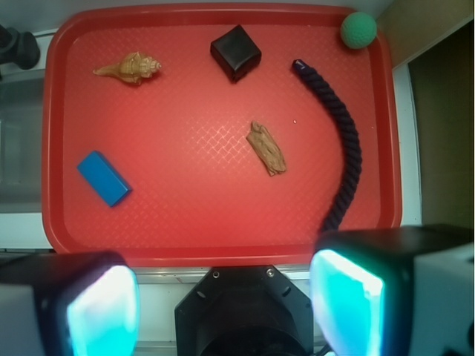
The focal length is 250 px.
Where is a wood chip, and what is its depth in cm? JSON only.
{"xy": [267, 149], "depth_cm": 26.8}
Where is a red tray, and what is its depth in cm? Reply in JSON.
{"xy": [185, 245], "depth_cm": 27.7}
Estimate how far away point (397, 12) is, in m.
0.253
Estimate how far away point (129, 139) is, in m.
0.277
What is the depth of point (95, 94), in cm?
27.8
